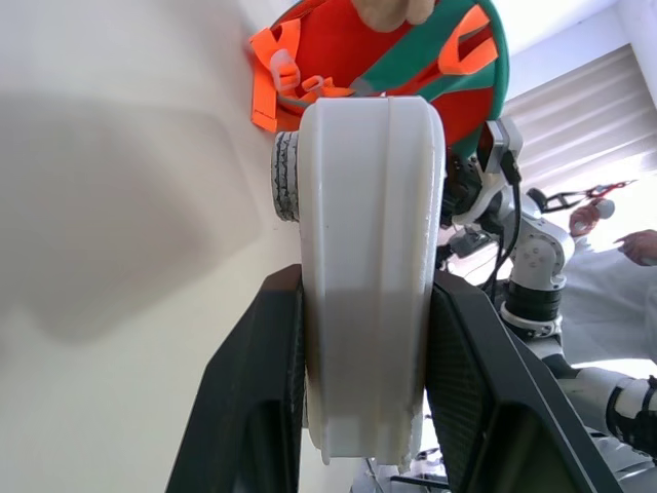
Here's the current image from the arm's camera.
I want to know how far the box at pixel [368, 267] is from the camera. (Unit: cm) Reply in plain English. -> The box at pixel [368, 267] sits 7.4 cm from the camera.
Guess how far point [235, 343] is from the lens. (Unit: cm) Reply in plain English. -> In this image, the depth of point [235, 343] is roughly 6.5 cm.
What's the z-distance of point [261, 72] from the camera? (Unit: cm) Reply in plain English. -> The z-distance from the camera to point [261, 72] is 35.0 cm.
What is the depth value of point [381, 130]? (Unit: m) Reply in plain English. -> The distance between the lens and point [381, 130] is 0.072 m.
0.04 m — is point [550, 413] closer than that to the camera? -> No.
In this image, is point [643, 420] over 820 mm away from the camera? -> No.
